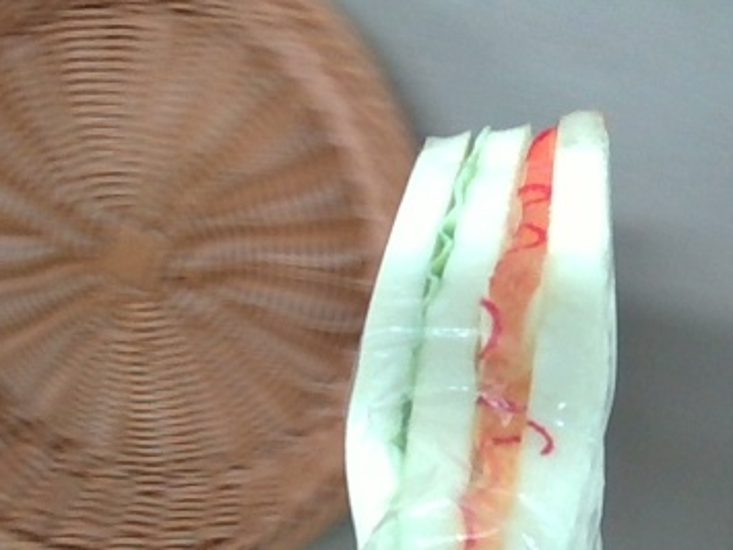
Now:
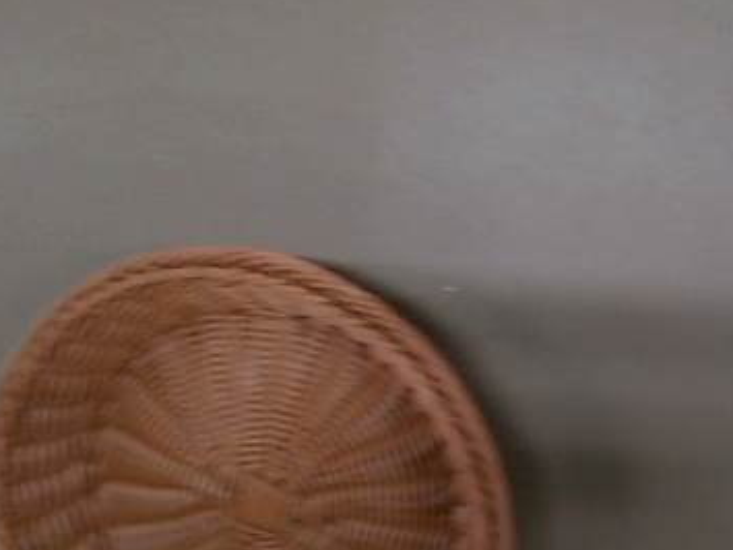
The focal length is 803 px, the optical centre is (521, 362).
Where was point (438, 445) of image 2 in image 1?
[352, 188]
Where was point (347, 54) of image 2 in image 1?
out of view
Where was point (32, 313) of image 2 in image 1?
out of view
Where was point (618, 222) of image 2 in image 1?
out of view
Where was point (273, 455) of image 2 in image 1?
[150, 195]
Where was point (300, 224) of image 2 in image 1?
out of view
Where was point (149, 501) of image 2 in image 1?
out of view
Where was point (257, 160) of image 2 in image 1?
out of view
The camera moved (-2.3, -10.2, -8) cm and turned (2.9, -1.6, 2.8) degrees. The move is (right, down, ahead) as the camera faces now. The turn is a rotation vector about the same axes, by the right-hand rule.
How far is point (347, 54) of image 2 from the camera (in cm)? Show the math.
Same point in image 1: out of view, so can't triangulate
Depth by eye ≈ 41.9 cm
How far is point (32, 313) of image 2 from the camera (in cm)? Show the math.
Same point in image 1: out of view, so can't triangulate
Depth by eye ≈ 47.1 cm
